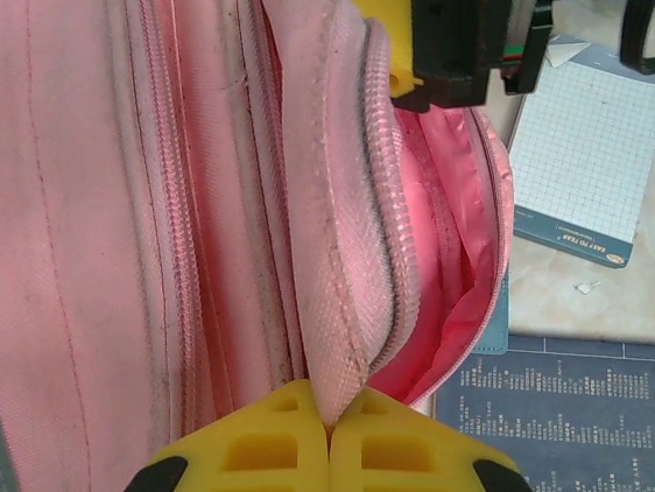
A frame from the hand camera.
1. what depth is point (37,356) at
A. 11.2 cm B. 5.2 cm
A
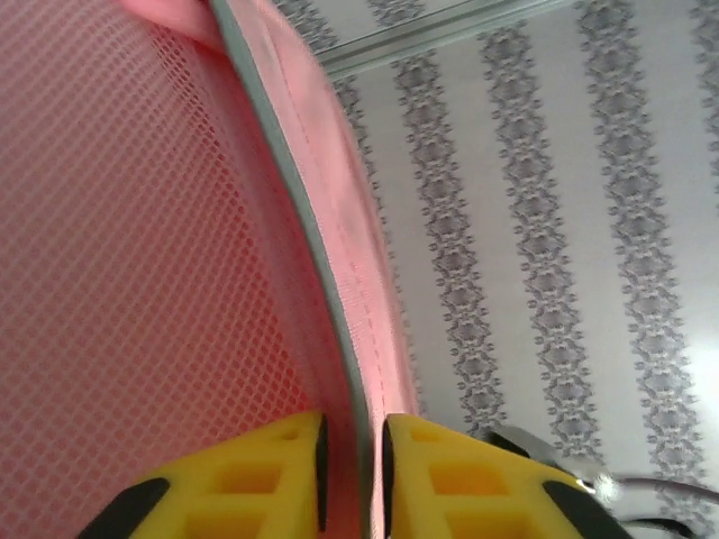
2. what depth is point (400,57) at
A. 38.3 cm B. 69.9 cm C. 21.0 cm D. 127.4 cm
B
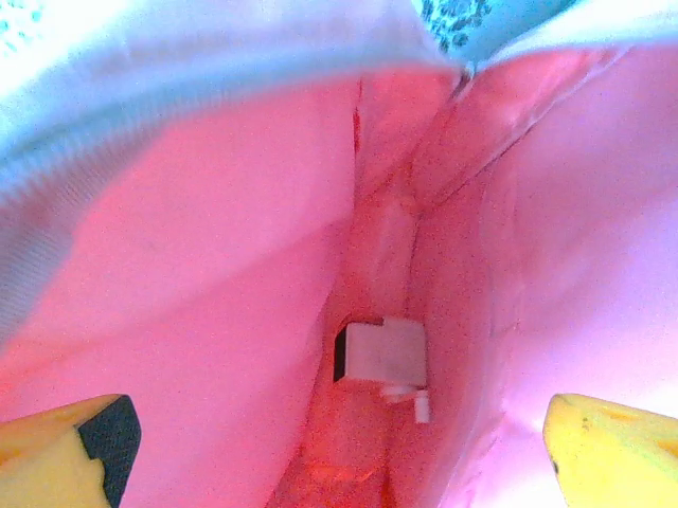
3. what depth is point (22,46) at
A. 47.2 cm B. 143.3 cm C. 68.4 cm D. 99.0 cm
A
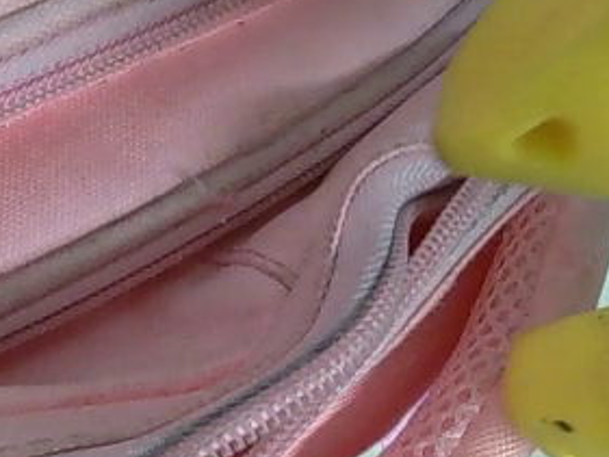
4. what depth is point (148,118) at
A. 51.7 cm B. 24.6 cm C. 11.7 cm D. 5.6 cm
C
